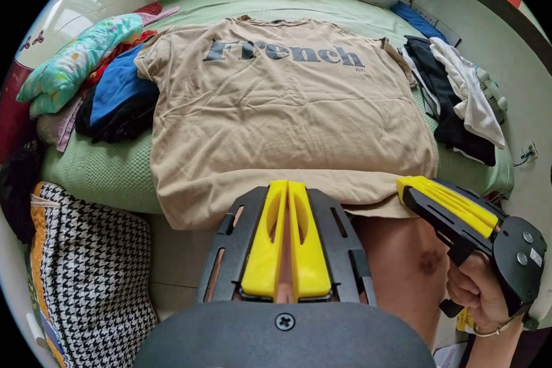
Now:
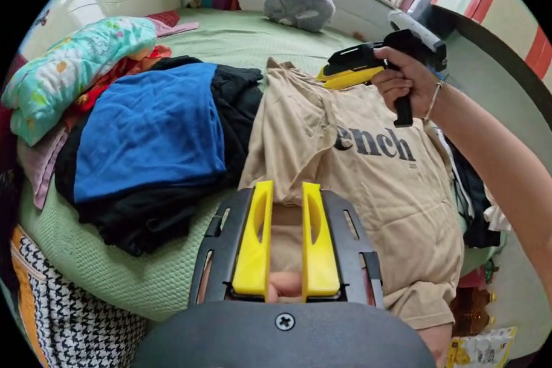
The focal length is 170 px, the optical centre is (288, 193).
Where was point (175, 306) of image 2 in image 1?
[143, 174]
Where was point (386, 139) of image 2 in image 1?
[330, 52]
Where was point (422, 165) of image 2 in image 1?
[372, 70]
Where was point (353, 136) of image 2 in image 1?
[292, 51]
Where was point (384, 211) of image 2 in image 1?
[314, 94]
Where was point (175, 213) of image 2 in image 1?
[150, 107]
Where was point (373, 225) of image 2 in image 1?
[298, 102]
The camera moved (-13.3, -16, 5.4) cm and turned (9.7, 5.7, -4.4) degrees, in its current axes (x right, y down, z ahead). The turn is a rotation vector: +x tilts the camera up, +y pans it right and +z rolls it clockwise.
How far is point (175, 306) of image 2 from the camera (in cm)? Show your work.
Same point in image 1: (143, 174)
Lens distortion: too large to triangulate
Depth ~ 15.8 cm
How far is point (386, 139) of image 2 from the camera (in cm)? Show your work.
Same point in image 1: (330, 52)
Lens distortion: too large to triangulate
Depth ~ 34.6 cm
